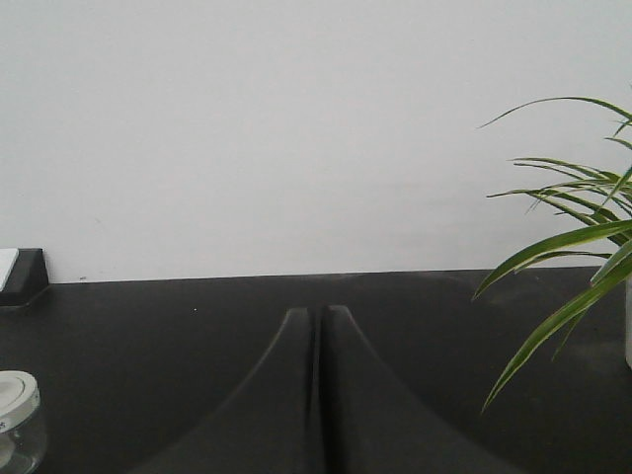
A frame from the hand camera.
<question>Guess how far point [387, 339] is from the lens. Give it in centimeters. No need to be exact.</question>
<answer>68 centimeters</answer>
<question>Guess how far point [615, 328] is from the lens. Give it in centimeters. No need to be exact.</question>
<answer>72 centimeters</answer>
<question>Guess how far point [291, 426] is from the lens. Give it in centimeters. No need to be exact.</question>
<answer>7 centimeters</answer>
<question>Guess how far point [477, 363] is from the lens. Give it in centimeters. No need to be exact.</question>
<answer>62 centimeters</answer>
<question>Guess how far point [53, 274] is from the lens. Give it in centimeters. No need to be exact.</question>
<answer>87 centimeters</answer>
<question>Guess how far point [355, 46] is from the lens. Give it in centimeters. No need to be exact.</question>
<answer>80 centimeters</answer>
